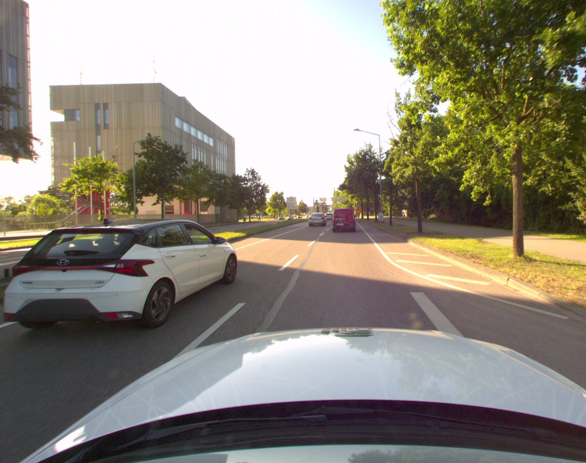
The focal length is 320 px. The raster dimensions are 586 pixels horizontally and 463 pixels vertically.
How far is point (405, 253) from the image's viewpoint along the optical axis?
427 inches

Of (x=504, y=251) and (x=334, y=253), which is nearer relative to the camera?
(x=504, y=251)

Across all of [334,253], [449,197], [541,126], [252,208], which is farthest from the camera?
[252,208]

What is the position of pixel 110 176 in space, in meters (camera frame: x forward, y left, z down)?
(31.75, 16.33, -5.12)

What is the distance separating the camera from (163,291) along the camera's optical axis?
189 inches

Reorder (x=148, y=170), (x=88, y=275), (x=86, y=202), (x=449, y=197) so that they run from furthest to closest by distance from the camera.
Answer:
1. (x=86, y=202)
2. (x=148, y=170)
3. (x=449, y=197)
4. (x=88, y=275)

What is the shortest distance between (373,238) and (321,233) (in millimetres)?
6361

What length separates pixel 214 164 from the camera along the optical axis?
76.4m

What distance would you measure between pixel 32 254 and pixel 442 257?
948 cm

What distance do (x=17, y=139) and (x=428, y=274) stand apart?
92.6 feet

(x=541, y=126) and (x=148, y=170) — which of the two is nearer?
(x=541, y=126)

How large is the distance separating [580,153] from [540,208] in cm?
1280

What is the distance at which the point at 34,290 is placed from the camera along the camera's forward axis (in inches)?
141

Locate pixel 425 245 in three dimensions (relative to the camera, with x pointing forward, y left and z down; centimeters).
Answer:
(1180, -525, 56)

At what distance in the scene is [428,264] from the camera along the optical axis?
331 inches

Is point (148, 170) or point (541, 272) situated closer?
point (541, 272)

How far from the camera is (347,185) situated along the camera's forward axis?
57.7 m

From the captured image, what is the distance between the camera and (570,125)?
6.51m

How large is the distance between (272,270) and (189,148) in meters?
61.2

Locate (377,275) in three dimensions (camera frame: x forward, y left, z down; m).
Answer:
(7.38, -2.05, 1.04)

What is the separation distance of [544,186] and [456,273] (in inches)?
550

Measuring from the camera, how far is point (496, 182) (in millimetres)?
8746

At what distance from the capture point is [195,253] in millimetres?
5687
